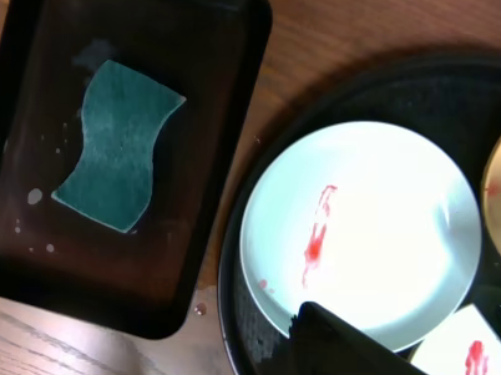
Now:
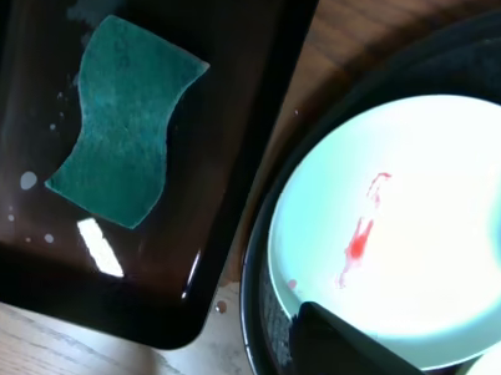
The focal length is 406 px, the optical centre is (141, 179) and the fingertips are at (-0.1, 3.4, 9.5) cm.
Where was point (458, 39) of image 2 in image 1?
[375, 80]
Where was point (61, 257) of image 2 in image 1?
[60, 263]
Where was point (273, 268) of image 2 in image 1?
[246, 270]
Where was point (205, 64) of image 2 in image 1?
[182, 97]
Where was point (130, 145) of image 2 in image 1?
[124, 161]
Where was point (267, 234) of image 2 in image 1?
[238, 239]
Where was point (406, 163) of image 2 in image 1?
[350, 178]
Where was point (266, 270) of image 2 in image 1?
[239, 273]
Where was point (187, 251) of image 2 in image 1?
[171, 255]
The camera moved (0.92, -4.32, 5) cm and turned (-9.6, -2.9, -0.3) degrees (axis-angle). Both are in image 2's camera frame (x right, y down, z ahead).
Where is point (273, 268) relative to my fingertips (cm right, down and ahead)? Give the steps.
Same point in image 1: (246, 270)
Lens distortion: small
With the camera's turn undone = (246, 270) rotated by (9.6, 2.9, 0.3) degrees = (265, 202)
Disparity in y = 202 − 268 = -66 px
Pixels from centre = 202 − 179 = 23 px
Depth = (focal length × move down − pixels from centre × move ahead) / disparity = (406 × (-4.32) − 23 × 5) / (-66) = (-1753.92 − 115) / (-66) = -1868.92 / (-66) = 28.3 cm
Right of the camera = (x − centre x) × depth / focal length = (273 − 141) × 28.3 / 406 = 9.2 cm
Down from the camera = (y − centre y) × depth / focal length = (268 − 179) × 28.3 / 406 = 6.2 cm
From the fingertips = (right, down, depth) − fingertips = (9.2, 6.2, 28.3) − (-0.1, 3.4, 9.5) = (9.3, 2.8, 18.8) cm
If I closed now, would that point be between the fingertips? no
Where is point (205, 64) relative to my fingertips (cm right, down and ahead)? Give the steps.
Same point in image 1: (182, 97)
Lens distortion: small
With the camera's turn undone = (182, 97) rotated by (9.6, 2.9, 0.3) degrees = (206, 22)
Disparity in y = 22 − 64 = -42 px
Pixels from centre = 22 − 179 = -157 px
Depth = (focal length × move down − pixels from centre × move ahead) / disparity = (406 × (-4.32) − (-157) × 5) / (-42) = (-1753.92 − (-785)) / (-42) = -968.92 / (-42) = 23.1 cm
Right of the camera = (x − centre x) × depth / focal length = (205 − 141) × 23.1 / 406 = 3.6 cm
Down from the camera = (y − centre y) × depth / focal length = (64 − 179) × 23.1 / 406 = -6.5 cm
From the fingertips = (right, down, depth) − fingertips = (3.6, -6.5, 23.1) − (-0.1, 3.4, 9.5) = (3.7, -9.9, 13.6) cm
If I closed now, would that point be between the fingertips? no
